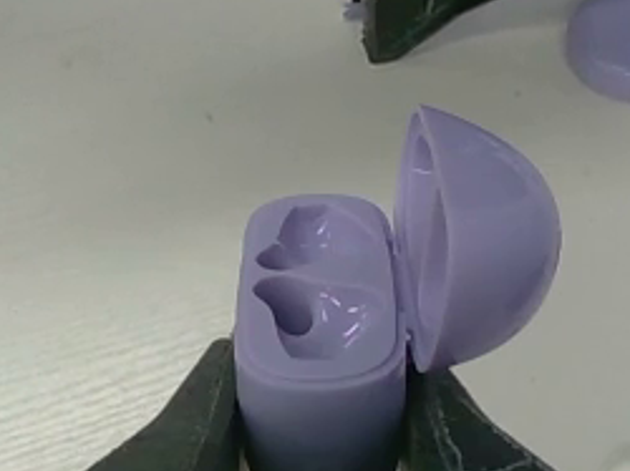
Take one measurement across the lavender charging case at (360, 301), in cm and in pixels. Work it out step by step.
Physical span ~ 4.7 cm
Opposite edges: (247, 433), (501, 140)
Apparent span = sqrt((501 - 247)**2 + (433 - 140)**2) = 388 px
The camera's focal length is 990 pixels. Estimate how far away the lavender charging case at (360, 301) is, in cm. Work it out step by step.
Distance from the camera = focal length * physical span / apparent span = 990 * 4.7 / 388 = 12.0 cm
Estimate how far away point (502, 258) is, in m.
0.111
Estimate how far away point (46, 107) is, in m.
0.389
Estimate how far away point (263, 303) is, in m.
0.122
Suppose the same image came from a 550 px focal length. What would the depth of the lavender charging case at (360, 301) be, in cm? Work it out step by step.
Distance from the camera = focal length * physical span / apparent span = 550 * 4.7 / 388 = 6.7 cm
